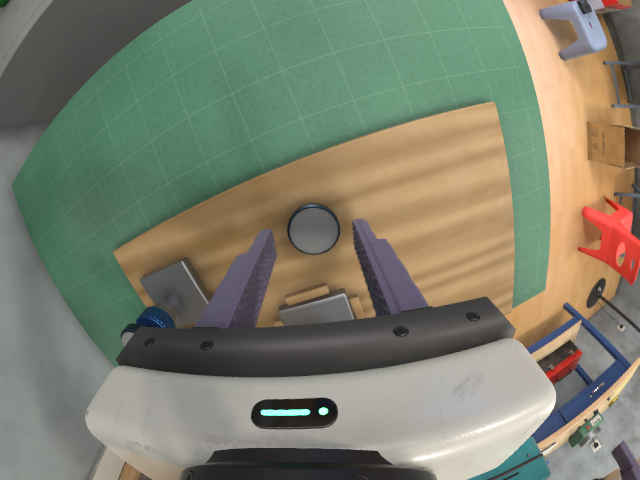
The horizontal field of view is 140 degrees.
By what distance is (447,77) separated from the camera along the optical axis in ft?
0.651

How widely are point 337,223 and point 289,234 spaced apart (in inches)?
1.66

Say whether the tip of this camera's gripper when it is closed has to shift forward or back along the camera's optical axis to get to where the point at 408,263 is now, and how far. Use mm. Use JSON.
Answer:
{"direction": "forward", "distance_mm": 50}

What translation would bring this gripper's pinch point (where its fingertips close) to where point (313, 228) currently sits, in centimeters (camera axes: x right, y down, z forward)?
(0.0, -0.8, 1.3)

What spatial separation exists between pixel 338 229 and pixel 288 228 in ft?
0.140

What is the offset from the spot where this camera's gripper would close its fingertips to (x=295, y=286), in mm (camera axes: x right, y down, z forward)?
(-20, 50, 58)

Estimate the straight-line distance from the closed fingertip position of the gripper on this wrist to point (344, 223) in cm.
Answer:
4.5

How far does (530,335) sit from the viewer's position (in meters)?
1.514

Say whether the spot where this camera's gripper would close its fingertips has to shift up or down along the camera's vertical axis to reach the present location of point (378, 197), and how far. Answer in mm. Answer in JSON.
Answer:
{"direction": "up", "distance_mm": 37}

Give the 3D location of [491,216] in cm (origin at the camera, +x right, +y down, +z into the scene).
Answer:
(18.6, -2.5, 24.0)

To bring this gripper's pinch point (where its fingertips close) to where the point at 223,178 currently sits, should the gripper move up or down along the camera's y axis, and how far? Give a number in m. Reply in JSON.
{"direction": "up", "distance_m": 0.058}

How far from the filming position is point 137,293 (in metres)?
0.271

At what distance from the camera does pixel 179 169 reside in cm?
22.9

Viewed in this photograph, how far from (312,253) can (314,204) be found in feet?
0.145

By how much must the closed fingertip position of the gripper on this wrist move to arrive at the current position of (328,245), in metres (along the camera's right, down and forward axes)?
(0.012, 0.006, 0.019)

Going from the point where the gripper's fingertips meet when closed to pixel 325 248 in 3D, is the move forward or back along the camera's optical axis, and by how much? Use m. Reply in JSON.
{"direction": "forward", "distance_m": 0.020}

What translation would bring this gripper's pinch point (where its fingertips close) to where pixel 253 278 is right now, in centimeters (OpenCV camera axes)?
(-3.2, 2.3, -6.9)

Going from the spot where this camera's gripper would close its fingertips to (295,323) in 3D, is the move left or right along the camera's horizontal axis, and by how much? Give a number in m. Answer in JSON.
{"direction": "left", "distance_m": 0.021}

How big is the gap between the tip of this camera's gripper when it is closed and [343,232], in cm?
4.6

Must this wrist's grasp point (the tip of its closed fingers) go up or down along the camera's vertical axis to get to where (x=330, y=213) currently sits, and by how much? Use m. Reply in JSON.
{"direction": "up", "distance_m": 0.021}
